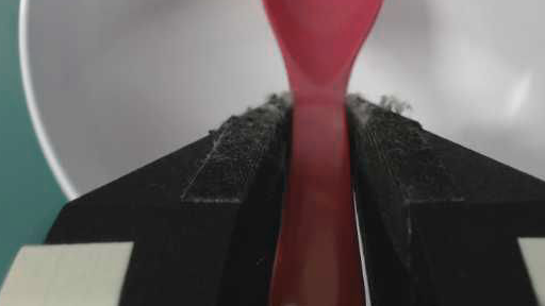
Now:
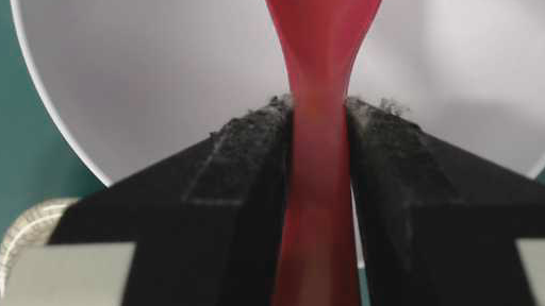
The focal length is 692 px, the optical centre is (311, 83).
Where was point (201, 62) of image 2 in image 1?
[204, 126]
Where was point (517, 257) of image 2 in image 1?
on the gripper
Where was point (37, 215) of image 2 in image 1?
hidden
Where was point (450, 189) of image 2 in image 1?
on the gripper
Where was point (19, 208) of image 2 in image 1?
hidden
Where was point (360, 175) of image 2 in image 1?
on the gripper
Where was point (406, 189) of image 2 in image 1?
on the gripper
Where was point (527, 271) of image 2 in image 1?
on the gripper
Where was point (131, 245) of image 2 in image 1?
on the gripper
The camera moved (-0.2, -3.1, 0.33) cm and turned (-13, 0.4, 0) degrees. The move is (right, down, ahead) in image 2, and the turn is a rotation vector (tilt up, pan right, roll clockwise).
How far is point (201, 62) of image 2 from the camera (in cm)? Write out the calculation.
In image 1: (204, 126)
Lens distortion: small
With the camera's turn undone = (204, 126) rotated by (13, -0.4, 0) degrees = (198, -32)
Shift in y = -32 − 62 = -94 px
Pixels from centre = -32 − 83 = -115 px
Depth = (focal length × move down − pixels from centre × move ahead) ÷ shift = (692 × (-3.1) − (-115) × 0.33) ÷ (-94) = (-2145.2 − (-37.95)) ÷ (-94) = -2107.25 ÷ (-94) = 22.4 cm
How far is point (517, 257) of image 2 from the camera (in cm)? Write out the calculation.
In image 1: it moves with the camera, so can't triangulate
Estimated depth ≈ 7.7 cm
